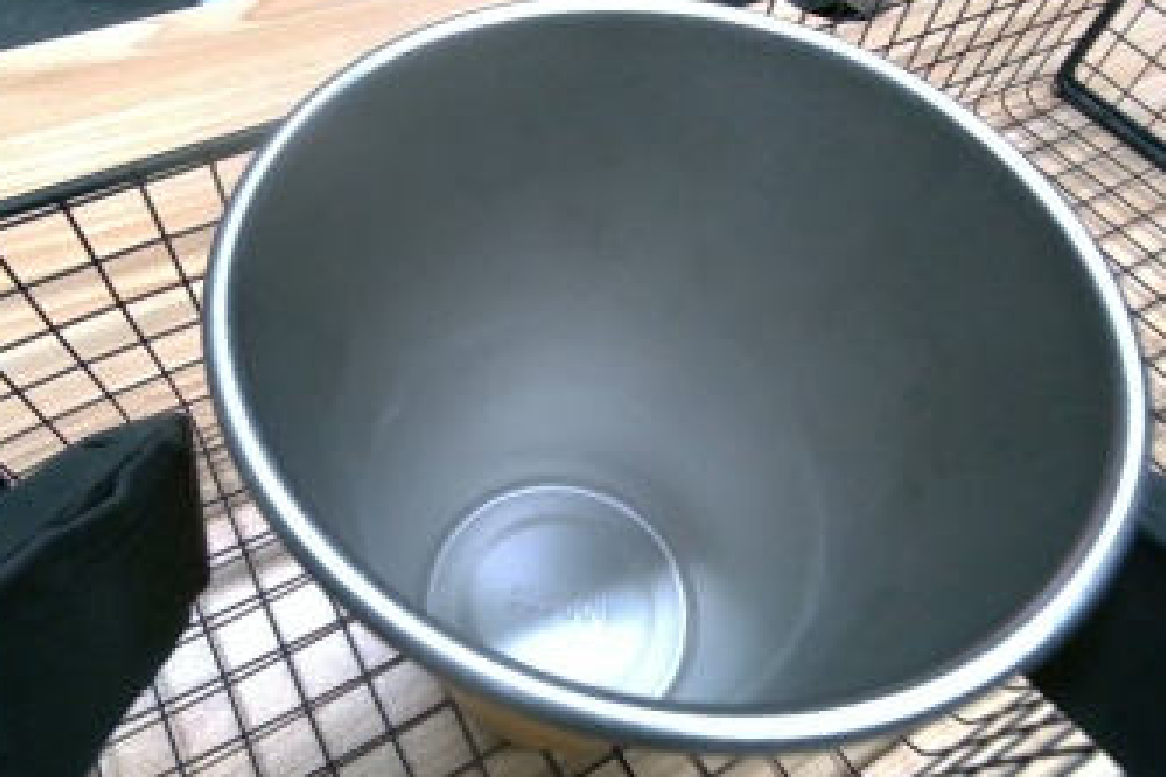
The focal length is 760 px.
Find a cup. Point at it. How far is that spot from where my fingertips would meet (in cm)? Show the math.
Where the fingertips would meet: pixel (562, 446), depth: about 11.4 cm
Cup: pixel (667, 358), depth: about 13.3 cm
Forward = object depth - fingertip depth = 13.3 - 11.4 = 1.9 cm
Right of the fingertips: about 2.0 cm
Down from the fingertips: about -1.4 cm
Distance = sqrt(forward^2 + right^2 + down^2) = sqrt(1.9^2 + 2.0^2 + (-1.4)^2) = 3.1 cm
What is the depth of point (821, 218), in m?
0.101
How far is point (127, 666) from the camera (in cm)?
7.2
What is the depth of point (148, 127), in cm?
24.3
